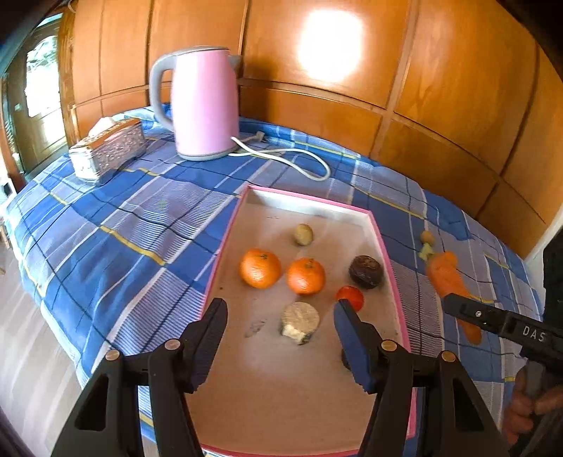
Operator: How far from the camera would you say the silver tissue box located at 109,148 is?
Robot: 31.5 centimeters
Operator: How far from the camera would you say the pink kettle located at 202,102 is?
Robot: 32.3 centimeters
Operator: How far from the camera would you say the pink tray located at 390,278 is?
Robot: 22.2 centimeters
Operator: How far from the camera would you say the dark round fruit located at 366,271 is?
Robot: 22.9 centimeters
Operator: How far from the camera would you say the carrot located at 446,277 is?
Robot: 16.3 centimeters
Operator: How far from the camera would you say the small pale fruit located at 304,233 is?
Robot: 25.7 centimeters
